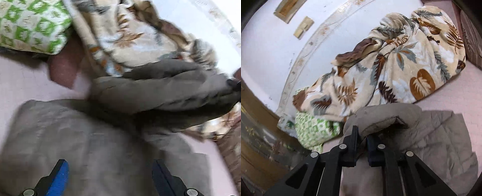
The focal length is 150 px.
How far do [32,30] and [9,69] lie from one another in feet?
0.454

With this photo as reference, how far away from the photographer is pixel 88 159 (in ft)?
0.659

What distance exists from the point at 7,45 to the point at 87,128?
1.039 feet

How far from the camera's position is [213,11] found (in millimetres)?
622

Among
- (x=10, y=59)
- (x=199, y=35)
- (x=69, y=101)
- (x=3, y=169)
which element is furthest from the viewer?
(x=199, y=35)

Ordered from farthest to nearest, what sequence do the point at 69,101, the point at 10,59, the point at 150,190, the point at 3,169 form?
1. the point at 10,59
2. the point at 69,101
3. the point at 150,190
4. the point at 3,169

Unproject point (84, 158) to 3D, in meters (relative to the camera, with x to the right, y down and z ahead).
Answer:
(-0.050, 0.084, 0.200)

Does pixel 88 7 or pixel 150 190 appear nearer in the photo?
pixel 150 190

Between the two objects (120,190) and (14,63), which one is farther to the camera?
(14,63)

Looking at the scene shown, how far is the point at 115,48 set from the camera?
410 mm

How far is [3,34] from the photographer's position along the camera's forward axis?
0.275m

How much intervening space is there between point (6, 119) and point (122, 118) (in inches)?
9.30

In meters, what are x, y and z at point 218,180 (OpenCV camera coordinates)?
(0.408, 0.312, 0.464)

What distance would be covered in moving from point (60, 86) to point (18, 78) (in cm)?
13.6

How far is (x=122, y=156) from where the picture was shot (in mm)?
232

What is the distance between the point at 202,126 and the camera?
1.790ft

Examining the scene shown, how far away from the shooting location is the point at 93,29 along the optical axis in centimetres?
35.8

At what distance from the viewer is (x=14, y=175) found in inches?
5.49

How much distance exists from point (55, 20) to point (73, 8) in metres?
0.061

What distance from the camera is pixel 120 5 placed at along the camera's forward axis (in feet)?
1.541

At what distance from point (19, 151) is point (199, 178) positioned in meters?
0.401

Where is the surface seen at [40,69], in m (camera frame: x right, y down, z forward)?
(-0.245, -0.097, 0.427)

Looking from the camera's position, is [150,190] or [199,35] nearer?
[150,190]
